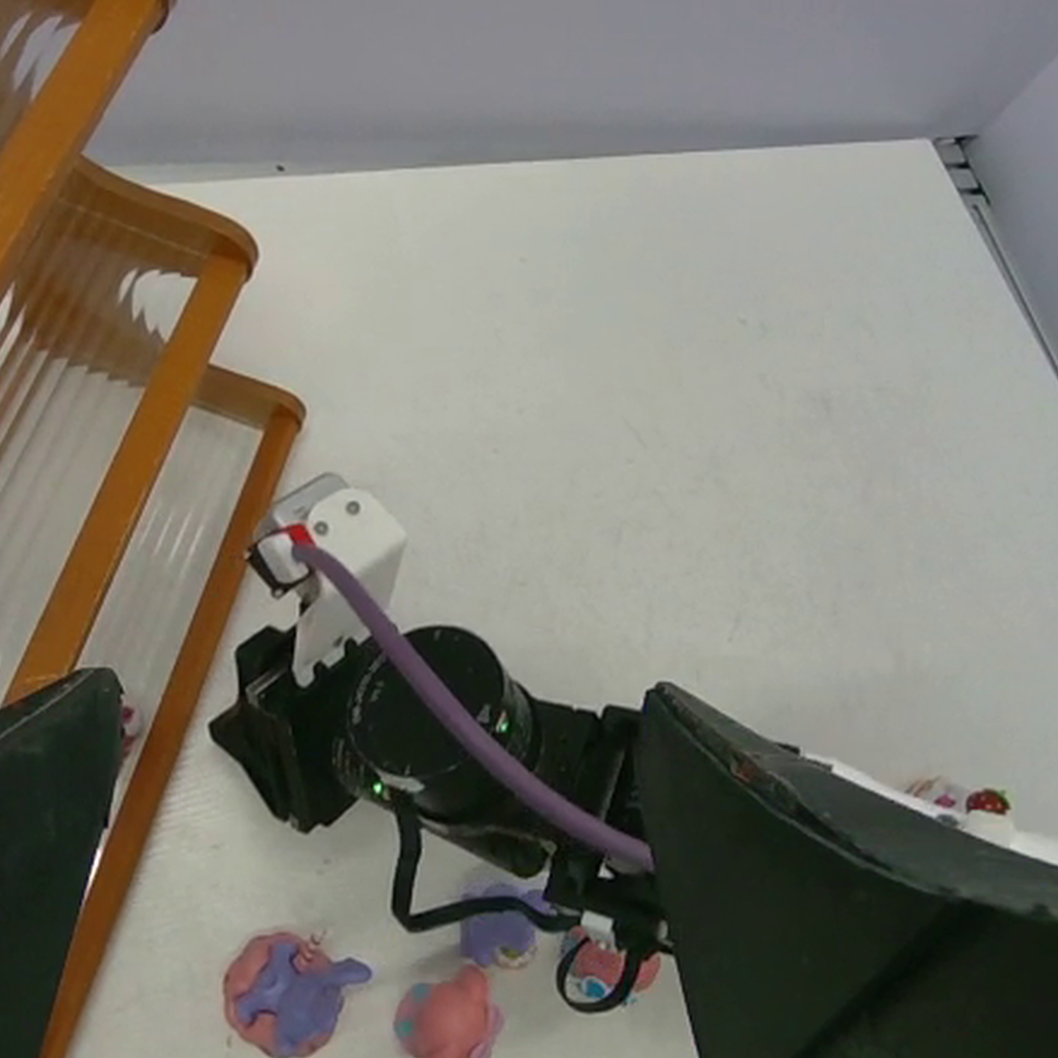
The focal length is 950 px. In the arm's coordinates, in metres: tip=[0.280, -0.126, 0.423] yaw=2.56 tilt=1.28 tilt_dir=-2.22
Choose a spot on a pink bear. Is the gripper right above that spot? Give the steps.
Pink bear: pixel (447, 1023)
Going straight down, the gripper lands at: (244, 894)
Offset right in the image ~ 0.102 m
Offset up in the image ~ -0.062 m
Image right, in the arm's axes = (cos(yaw), sin(yaw)) = (cos(2.56), sin(2.56)) = (-0.836, 0.549)
Image up, in the arm's axes = (-sin(yaw), cos(yaw)) = (-0.549, -0.836)
Move = offset right * image right + offset up * image up = 0.102 * (-0.836, 0.549) + (-0.062) * (-0.549, -0.836) = (-0.051, 0.108) m
Target = tip + move = (0.280, -0.126) + (-0.051, 0.108) = (0.229, -0.018) m
Distance to move = sqrt((-0.051)**2 + 0.108**2) = 0.119 m
Lined up (within 0.02 m)? 0.119 >= 0.02, so no
